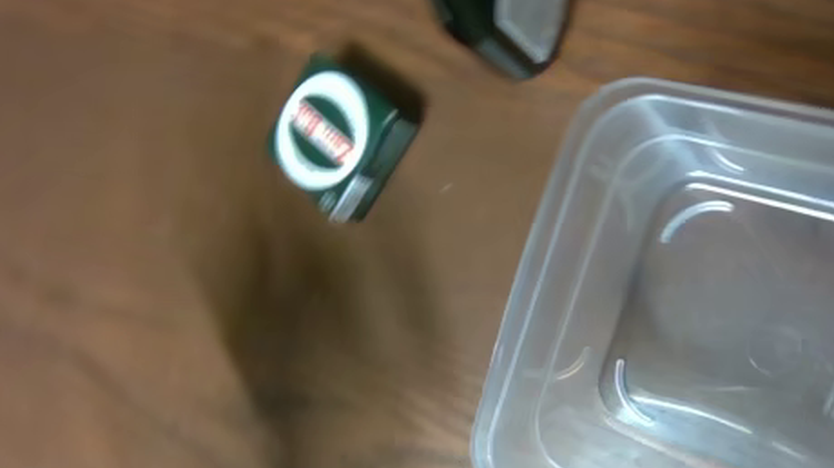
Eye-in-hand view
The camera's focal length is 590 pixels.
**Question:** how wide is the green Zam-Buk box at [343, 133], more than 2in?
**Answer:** yes

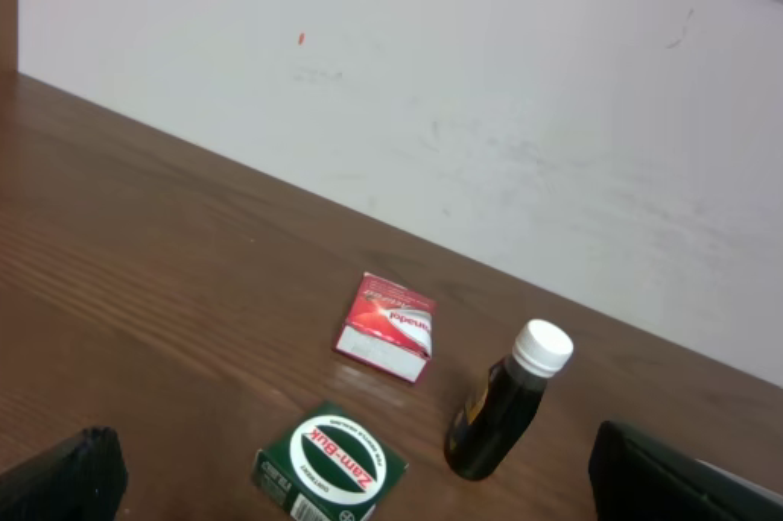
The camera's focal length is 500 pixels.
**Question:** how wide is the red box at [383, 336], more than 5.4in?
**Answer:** no

